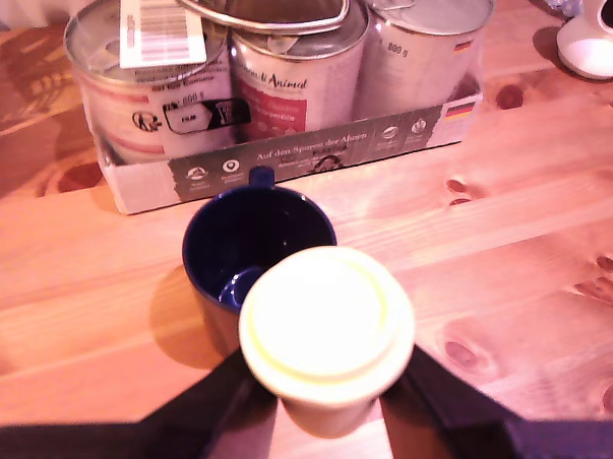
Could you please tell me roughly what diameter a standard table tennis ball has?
About 40 millimetres
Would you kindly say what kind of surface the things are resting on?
A knotty wooden tabletop
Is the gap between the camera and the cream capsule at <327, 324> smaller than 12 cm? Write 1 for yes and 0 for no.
1
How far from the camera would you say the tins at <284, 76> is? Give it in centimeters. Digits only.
30.5
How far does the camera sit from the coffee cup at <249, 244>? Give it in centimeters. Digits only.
30.5
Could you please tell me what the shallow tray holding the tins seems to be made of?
Printed cardboard
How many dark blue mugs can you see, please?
Just one
